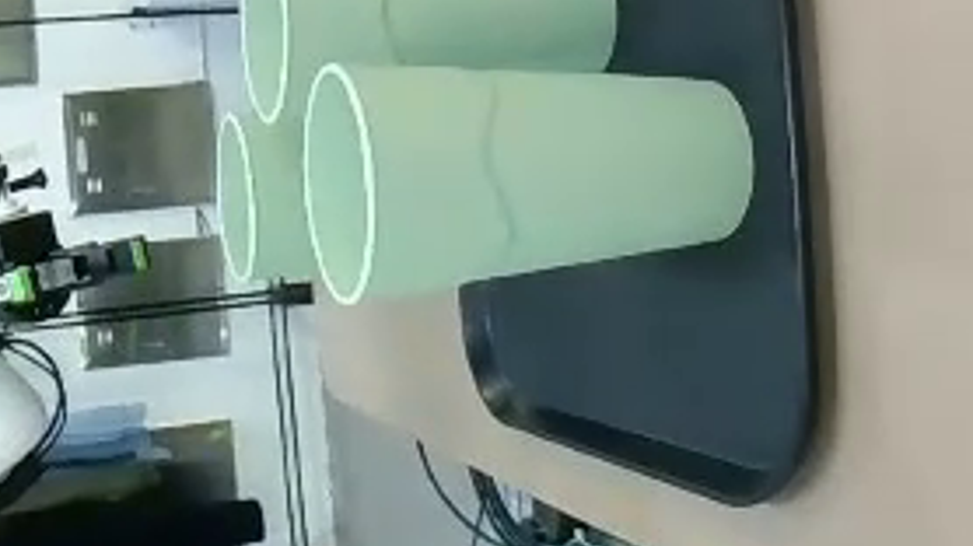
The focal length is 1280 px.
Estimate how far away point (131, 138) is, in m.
4.144
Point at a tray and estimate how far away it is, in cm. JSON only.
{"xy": [663, 365], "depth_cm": 56.2}
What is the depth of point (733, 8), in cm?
47.3
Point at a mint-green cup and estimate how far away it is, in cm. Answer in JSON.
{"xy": [453, 180], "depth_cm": 43.0}
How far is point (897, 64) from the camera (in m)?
0.394
